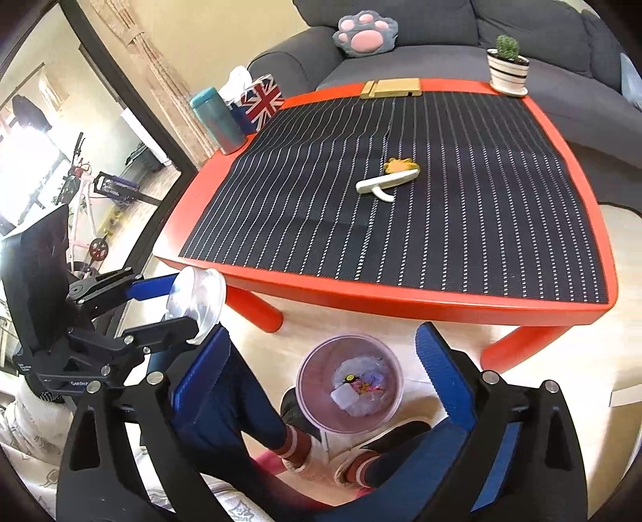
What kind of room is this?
It looks like a living room, with a grey sofa behind a low red table.
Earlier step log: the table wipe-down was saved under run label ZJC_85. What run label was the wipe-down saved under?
The wipe-down was saved under run label ZJC_85.
Range to the surface at x=442, y=227, in mm?
228
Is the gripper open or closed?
The gripper is open, with its two jaws spread well apart.
Next: depth of the bin seen at x=349, y=382 minus depth of the surface at x=444, y=316. (in mm)
375
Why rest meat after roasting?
Resting lets the juices settle back into the meat so fewer run out when it is cut.
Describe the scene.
A red table with a dark striped cloth stands in front of a grey sofa, holding a white item with a small yellow-orange object, a bottle and a few other things. Below it, a pinkish bin with some trash sits on the floor between a person's feet. A mirror on the left reflects a bright room with a bicycle.
Depth-wise, which is further back, the surface at x=126, y=349 or the surface at x=461, y=280?
surface at x=461, y=280
